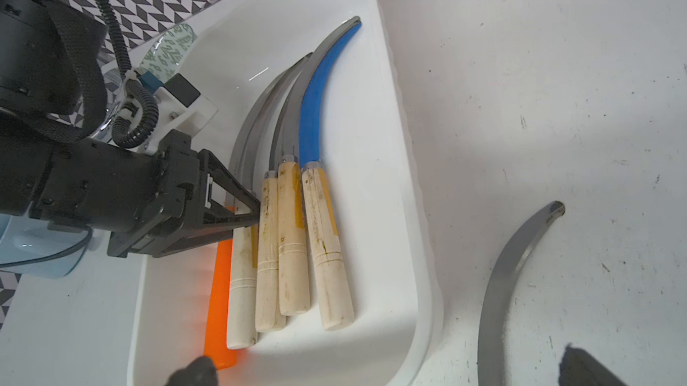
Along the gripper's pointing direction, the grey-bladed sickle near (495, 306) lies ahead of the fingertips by 0.093 m.
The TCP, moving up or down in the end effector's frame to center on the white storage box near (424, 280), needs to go 0.031 m down.
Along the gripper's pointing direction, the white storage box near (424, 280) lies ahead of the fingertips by 0.067 m.
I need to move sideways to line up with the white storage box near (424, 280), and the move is 0.029 m to the right.
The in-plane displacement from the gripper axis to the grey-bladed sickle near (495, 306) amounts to 0.080 m to the right and 0.074 m down.
